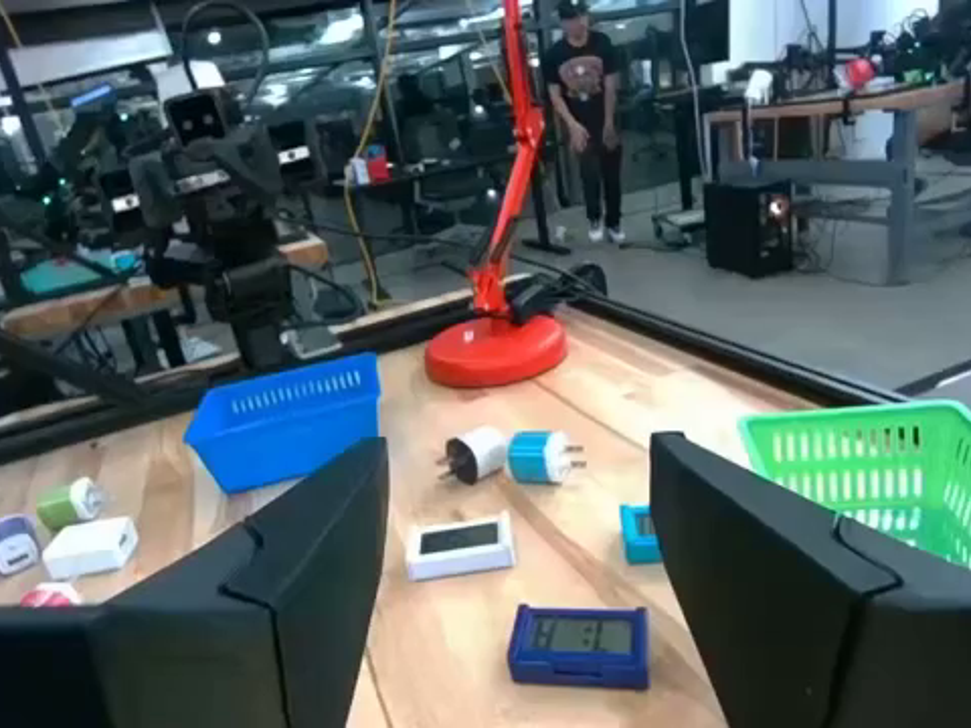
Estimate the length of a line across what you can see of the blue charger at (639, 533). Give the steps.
True size: about 3.3 cm
Edge pixels: (635, 506), (644, 562)
Apparent size = sqrt((644 - 635)^2 + (562 - 506)^2) = 57 px
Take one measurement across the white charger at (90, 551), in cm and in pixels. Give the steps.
True size: about 3.7 cm
Edge pixels: (85, 522), (95, 572)
Apparent size = sqrt((95 - 85)^2 + (572 - 522)^2) = 51 px
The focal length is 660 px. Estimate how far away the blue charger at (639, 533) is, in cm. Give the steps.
Distance from the camera = focal length * true size / apparent size = 660 * 3.3 / 57 = 38.2 cm
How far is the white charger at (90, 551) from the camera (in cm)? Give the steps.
Distance from the camera = focal length * true size / apparent size = 660 * 3.7 / 51 = 47.9 cm
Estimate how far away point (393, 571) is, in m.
0.39
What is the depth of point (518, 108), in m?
0.72
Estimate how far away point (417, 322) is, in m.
0.82
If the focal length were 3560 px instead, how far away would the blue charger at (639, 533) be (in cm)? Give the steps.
Distance from the camera = focal length * true size / apparent size = 3560 * 3.3 / 57 = 206.1 cm
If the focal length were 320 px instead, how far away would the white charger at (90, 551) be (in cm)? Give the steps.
Distance from the camera = focal length * true size / apparent size = 320 * 3.7 / 51 = 23.2 cm
